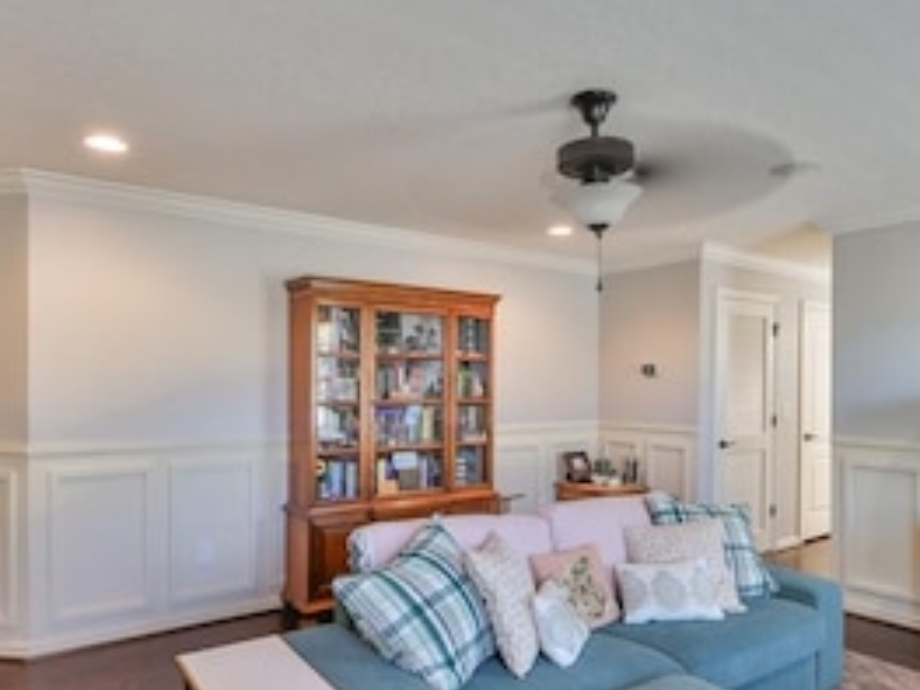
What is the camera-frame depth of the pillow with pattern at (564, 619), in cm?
255.1
